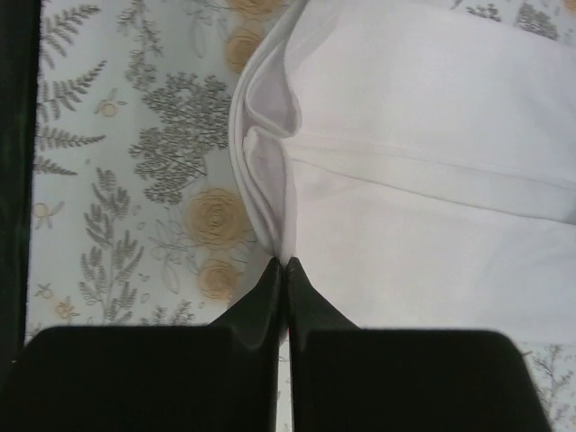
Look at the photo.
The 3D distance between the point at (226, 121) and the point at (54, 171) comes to eleven centimetres.
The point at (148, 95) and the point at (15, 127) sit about eight centimetres from each other.
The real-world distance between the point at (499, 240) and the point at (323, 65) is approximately eighteen centimetres.
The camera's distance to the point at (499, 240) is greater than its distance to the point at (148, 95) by five centimetres.
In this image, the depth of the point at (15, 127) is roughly twenty centimetres.
